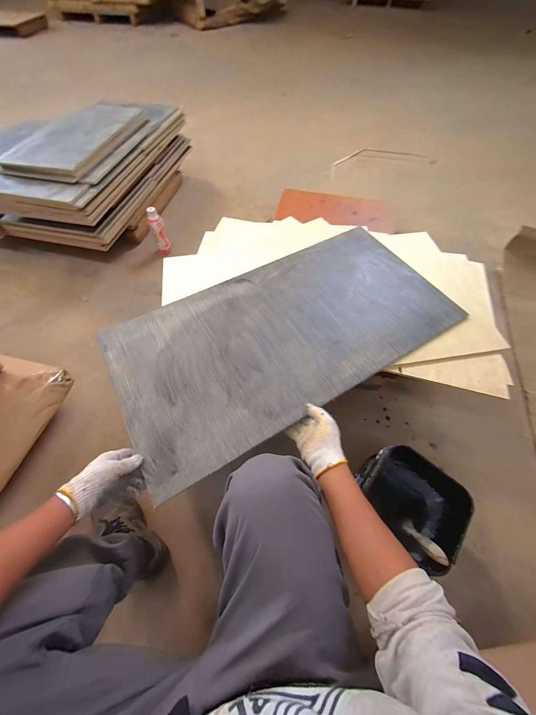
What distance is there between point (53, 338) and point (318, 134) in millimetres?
2374

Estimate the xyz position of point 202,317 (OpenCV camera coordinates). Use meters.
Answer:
(-0.182, -0.109, 0.731)

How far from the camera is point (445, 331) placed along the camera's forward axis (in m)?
0.725

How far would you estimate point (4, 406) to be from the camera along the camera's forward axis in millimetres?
721

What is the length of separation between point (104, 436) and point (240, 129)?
2312 millimetres

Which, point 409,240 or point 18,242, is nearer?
point 409,240

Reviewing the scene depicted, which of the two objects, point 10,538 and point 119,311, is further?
point 119,311

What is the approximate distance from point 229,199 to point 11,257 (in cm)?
109.1

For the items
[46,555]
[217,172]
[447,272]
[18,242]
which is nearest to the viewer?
[46,555]

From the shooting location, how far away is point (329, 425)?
0.520 m

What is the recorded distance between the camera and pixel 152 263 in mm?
1187

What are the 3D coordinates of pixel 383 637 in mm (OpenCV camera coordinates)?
(151, 367, 347)

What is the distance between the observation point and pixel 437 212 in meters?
1.340

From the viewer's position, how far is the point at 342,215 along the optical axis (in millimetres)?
1244

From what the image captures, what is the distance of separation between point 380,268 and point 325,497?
69.2cm

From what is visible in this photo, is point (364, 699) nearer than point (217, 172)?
Yes

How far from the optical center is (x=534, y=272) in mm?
1069

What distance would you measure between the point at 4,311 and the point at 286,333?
1.169 metres

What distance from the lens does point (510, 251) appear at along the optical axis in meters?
1.134

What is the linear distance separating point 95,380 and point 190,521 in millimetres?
556

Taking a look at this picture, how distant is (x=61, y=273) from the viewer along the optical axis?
116.1 centimetres

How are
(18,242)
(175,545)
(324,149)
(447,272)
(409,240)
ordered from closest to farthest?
(175,545)
(447,272)
(409,240)
(18,242)
(324,149)

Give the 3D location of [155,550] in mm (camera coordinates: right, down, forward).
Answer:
(-266, 456, 625)
